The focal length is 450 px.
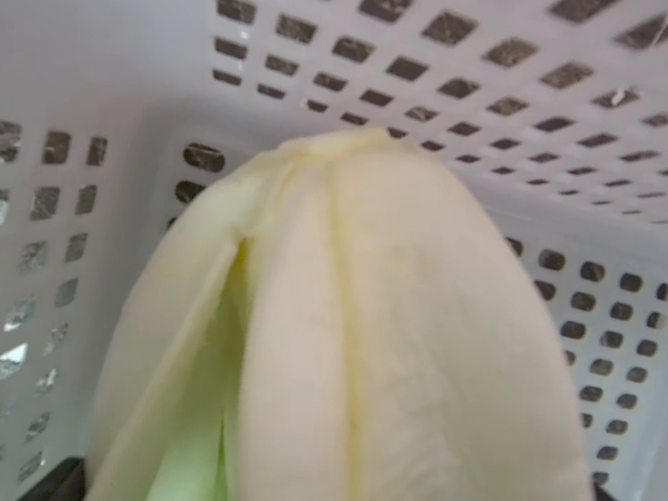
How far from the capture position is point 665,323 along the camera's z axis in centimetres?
16.4

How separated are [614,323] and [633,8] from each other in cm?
12.8

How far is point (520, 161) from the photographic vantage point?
0.111m

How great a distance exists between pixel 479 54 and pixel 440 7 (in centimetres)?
1.2

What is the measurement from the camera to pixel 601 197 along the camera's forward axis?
0.125 meters

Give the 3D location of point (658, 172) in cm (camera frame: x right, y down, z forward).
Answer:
(6.9, -1.6, 10.0)

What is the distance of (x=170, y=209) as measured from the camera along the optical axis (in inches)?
4.74

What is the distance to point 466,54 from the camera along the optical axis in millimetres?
71

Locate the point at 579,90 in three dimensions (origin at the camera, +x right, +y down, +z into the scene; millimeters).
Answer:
(40, -25, 75)

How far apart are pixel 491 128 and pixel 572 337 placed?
0.305ft

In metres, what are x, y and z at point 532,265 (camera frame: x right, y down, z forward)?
(0.062, 0.004, 0.145)

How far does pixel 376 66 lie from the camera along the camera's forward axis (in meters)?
0.080

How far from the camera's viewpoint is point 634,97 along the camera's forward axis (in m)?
0.074

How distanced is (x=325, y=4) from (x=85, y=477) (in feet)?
0.305

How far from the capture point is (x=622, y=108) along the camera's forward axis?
7.7 cm

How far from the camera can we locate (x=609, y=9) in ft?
0.185
